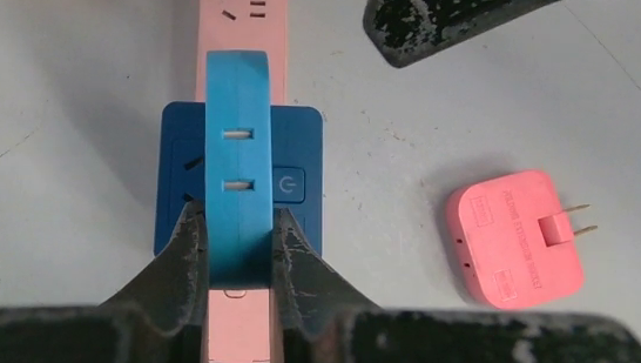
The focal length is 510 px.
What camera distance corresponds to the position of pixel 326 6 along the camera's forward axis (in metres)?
0.28

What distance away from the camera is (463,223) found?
26.5 cm

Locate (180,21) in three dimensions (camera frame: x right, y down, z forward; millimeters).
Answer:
(-77, -88, 267)

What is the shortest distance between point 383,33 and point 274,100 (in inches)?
6.10

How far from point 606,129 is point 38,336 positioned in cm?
32.6

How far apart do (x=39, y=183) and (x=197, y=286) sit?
20.0cm

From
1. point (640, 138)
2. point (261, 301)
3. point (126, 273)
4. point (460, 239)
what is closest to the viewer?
point (261, 301)

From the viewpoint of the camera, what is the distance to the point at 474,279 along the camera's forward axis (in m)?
0.27

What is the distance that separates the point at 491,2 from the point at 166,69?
0.692 feet

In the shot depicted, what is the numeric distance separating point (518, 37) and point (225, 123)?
0.23 m

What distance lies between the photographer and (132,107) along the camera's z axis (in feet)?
0.84

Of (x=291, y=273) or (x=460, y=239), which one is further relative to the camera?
(x=460, y=239)

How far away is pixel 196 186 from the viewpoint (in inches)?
6.87

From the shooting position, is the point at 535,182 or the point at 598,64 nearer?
the point at 535,182

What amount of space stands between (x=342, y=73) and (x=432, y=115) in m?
0.06

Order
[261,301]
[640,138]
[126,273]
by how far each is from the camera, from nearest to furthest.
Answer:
[261,301] → [126,273] → [640,138]

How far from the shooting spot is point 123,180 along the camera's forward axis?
253 millimetres

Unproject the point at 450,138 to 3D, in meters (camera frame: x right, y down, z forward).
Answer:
(0.069, -0.024, 0.286)

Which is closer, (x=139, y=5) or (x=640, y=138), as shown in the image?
(x=139, y=5)

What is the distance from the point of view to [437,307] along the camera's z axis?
27.4 cm

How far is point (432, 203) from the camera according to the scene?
0.28 m

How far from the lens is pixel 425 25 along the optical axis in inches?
3.60

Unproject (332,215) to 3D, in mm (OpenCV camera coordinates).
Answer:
(5, 18, 270)
